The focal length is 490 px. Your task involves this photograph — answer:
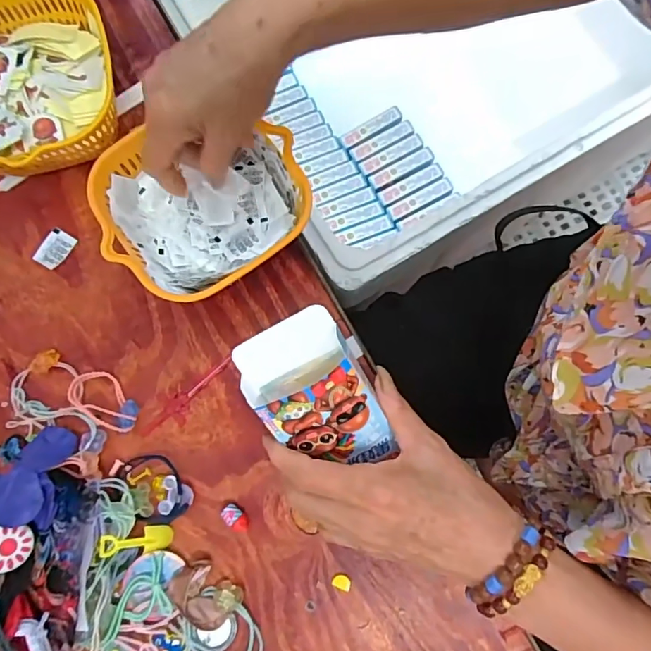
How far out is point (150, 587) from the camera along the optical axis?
0.34m

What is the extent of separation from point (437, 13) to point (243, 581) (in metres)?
0.40

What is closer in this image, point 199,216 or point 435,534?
point 435,534

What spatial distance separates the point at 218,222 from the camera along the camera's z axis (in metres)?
0.37

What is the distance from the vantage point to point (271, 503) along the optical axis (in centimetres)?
35.9

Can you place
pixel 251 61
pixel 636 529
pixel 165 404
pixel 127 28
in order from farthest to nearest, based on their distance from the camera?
pixel 127 28 > pixel 165 404 > pixel 251 61 > pixel 636 529

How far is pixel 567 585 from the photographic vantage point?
0.839 feet

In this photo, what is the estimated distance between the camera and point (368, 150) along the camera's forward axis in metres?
0.65

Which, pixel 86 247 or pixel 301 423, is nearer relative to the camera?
pixel 301 423

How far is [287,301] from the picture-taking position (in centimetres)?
38.7

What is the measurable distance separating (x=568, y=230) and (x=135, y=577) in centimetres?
69.7

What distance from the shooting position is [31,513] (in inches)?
13.03

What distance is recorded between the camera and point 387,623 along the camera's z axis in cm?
33.9

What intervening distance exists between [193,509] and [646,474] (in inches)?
11.35

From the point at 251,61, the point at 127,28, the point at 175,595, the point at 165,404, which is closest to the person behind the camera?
the point at 251,61

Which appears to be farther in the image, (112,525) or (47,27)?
(47,27)

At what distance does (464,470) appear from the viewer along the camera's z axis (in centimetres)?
28.2

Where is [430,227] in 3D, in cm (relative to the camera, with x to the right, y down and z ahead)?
(10.3, -9.7, 48.3)

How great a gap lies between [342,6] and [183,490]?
32.8cm

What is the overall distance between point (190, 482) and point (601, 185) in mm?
706

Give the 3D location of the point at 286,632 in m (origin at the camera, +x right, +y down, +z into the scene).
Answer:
(-0.027, 0.215, 0.342)

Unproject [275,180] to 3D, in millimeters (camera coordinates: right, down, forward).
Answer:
(-38, -111, 371)

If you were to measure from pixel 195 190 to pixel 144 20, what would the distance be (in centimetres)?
20.0
